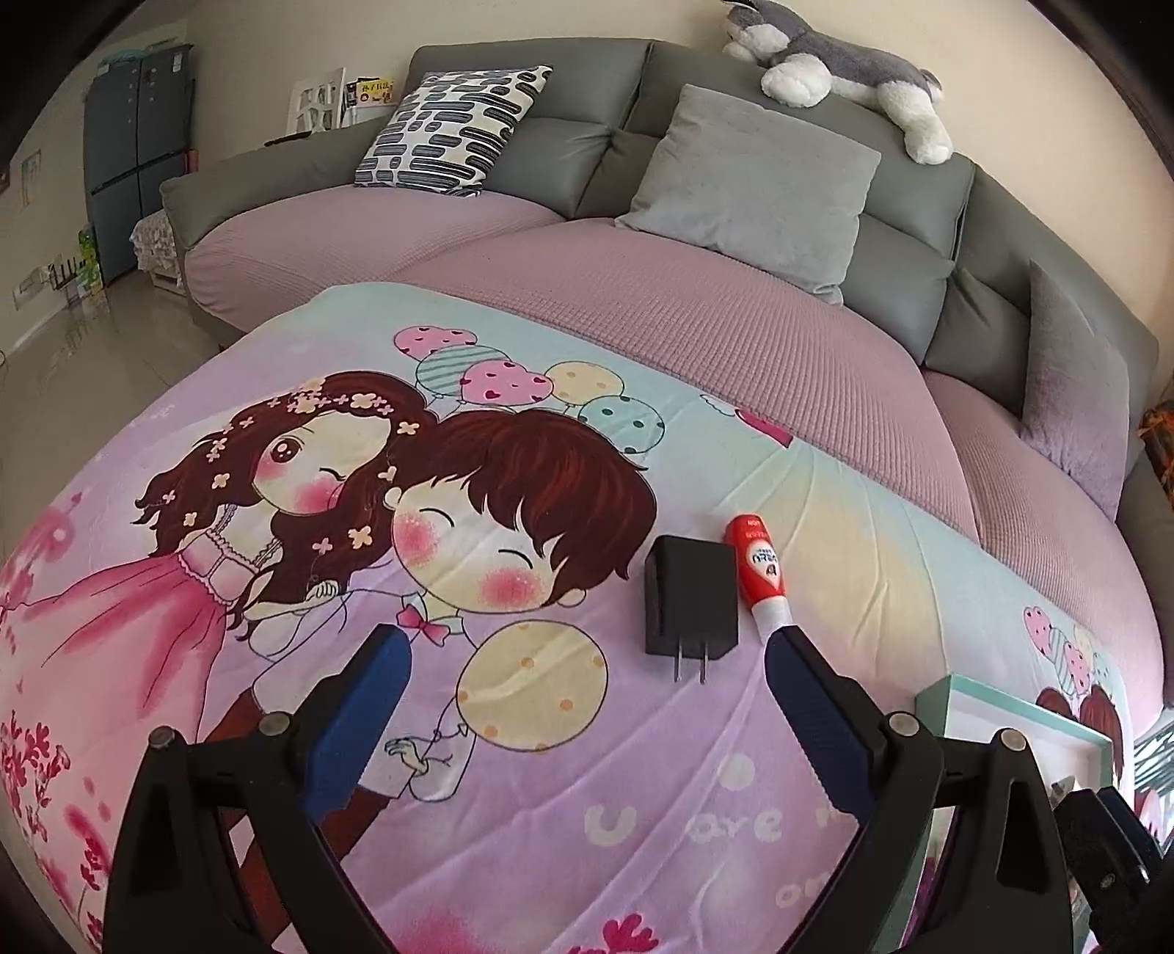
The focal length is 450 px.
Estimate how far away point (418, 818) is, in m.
0.136
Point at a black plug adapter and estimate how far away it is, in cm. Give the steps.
Position in the image: (690, 605)
Endpoints: (689, 539), (693, 659)
Size in the image = √((693 − 689)² + (659 − 539)²) = 120 px
Physical size ≈ 5.6 cm
Distance from the camera = focal length × physical size ÷ size in the image = 450 × 5.6 ÷ 120 = 21.0 cm
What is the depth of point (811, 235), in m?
0.577
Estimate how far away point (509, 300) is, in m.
0.434
